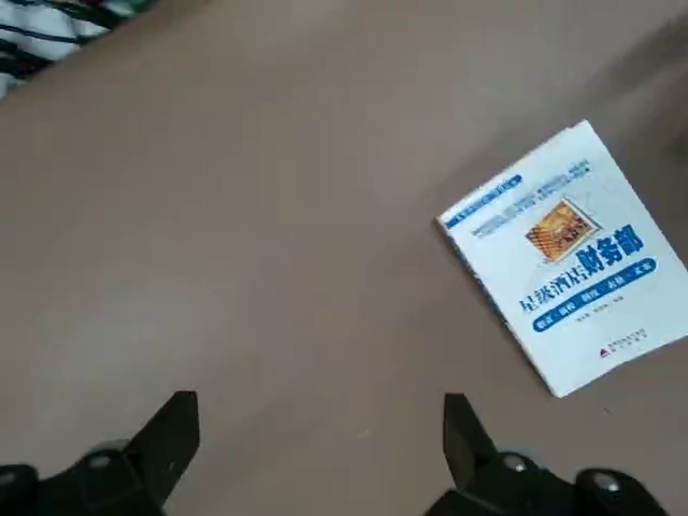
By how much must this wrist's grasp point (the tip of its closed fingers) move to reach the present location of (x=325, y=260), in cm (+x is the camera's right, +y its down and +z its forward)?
(-1.4, -5.4, 29.8)

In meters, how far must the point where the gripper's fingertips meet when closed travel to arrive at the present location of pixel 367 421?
0.33

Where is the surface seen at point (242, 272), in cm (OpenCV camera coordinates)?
(-11.2, 0.9, 45.3)

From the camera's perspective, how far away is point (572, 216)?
1.395 feet

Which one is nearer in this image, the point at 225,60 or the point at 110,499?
the point at 110,499

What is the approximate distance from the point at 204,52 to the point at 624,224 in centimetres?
47.6

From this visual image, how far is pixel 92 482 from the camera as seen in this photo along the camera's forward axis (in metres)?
0.09

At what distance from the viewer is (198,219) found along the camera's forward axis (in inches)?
17.71

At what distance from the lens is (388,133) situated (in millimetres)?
450

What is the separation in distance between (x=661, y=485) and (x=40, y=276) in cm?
73.2

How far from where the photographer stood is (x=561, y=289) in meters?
0.43

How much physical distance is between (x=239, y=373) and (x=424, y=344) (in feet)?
0.68

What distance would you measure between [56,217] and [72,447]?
10.01 inches

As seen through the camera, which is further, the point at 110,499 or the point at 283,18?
the point at 283,18

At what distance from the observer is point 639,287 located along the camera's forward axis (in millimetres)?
428

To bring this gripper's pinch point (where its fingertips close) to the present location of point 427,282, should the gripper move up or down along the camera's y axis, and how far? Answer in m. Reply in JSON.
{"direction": "up", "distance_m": 0.031}

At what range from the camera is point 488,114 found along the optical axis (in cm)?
45.1

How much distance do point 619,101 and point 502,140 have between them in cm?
13.8

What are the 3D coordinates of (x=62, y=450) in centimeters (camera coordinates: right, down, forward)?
(-31.3, 20.7, 45.7)

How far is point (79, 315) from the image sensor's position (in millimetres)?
451

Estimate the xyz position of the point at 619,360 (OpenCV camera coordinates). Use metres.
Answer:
(0.288, 0.102, 0.435)

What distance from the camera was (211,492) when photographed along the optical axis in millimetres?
463

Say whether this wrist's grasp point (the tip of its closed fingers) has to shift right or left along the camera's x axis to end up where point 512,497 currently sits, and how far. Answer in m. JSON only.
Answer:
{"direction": "right", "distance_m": 0.042}

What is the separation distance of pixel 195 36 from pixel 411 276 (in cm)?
34.7
